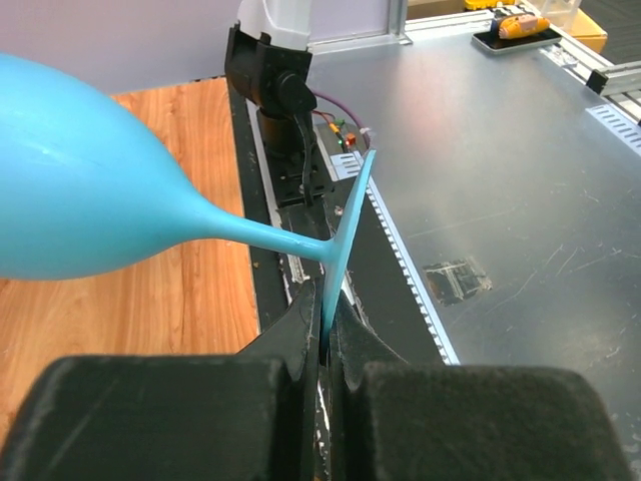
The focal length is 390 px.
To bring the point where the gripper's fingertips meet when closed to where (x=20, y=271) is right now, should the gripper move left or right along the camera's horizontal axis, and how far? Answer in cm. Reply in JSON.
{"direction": "left", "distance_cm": 9.3}

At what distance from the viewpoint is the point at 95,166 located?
115 mm

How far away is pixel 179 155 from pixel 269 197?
0.505 ft

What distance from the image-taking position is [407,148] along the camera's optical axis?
1.672 ft

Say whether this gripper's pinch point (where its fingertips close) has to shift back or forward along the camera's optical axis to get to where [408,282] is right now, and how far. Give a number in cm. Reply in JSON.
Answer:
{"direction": "forward", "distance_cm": 22.9}

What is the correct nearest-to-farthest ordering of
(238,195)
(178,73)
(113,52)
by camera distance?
1. (238,195)
2. (113,52)
3. (178,73)

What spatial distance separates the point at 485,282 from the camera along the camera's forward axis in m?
0.376

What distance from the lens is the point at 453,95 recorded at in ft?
1.927

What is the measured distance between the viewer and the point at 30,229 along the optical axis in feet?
0.362

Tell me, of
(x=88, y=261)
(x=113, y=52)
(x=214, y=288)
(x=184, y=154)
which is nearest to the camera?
(x=88, y=261)

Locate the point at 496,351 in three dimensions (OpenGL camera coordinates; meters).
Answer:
(0.145, -0.091, -0.332)

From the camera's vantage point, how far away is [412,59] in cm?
66.5

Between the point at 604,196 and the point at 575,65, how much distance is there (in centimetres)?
31.1

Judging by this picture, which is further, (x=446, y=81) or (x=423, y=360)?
(x=446, y=81)

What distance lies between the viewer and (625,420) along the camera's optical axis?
0.961 feet

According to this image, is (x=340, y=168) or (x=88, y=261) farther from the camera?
(x=340, y=168)

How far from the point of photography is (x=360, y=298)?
36.9cm

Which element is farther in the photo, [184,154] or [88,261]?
[184,154]

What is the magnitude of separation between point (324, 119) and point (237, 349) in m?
0.353

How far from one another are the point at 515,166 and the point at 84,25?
2.225 ft

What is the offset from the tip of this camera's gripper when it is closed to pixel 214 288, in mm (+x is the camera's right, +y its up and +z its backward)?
(-109, -25, -236)

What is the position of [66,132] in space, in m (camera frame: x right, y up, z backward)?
(-0.076, 0.032, -0.113)

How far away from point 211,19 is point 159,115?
0.204m

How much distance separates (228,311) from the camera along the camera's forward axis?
36.8 cm

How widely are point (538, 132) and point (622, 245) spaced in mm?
195

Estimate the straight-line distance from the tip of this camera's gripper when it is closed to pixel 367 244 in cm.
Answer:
26.4

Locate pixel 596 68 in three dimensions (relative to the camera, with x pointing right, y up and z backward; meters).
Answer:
(0.426, 0.277, -0.610)
